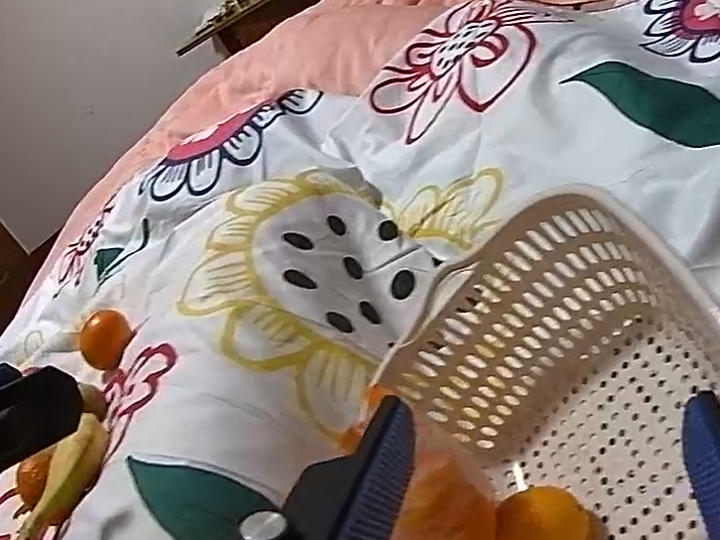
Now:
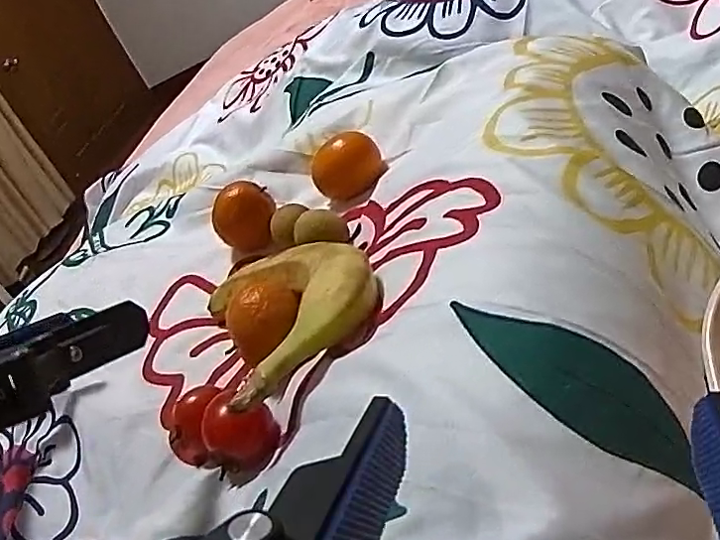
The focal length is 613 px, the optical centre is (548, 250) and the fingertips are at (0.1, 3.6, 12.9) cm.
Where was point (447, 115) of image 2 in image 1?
[170, 281]
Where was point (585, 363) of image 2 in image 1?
[206, 494]
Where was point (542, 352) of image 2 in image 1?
[176, 490]
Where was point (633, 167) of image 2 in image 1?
[294, 303]
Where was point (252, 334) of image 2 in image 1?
[29, 495]
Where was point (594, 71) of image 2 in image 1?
[281, 214]
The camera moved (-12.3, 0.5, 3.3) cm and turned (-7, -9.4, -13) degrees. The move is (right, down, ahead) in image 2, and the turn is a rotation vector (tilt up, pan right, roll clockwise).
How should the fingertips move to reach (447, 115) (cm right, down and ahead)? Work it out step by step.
In image 1: (170, 281)
Lens distortion: too large to triangulate
Depth by eye ≈ 33.7 cm
Right of the camera ≈ -5.7 cm
Down from the camera ≈ -7.6 cm
Offset = (right, down, depth) - fingertips = (-5.7, -7.6, 33.7) - (0.1, 3.6, 12.9) = (-5.8, -11.2, 20.8) cm
Is that point where the fingertips would close? no
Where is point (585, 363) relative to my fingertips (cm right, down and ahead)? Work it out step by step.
In image 1: (206, 494)
Lens distortion: too large to triangulate
Depth by eye ≈ 19.1 cm
Right of the camera = (x - centre x) × depth / focal length = (585 - 548) × 19.1 / 613 = 1.2 cm
Down from the camera = (y - centre y) × depth / focal length = (363 - 250) × 19.1 / 613 = 3.5 cm
Offset = (right, down, depth) - fingertips = (1.2, 3.5, 19.1) - (0.1, 3.6, 12.9) = (1.1, -0.1, 6.2) cm
Is that point where the fingertips would close? no
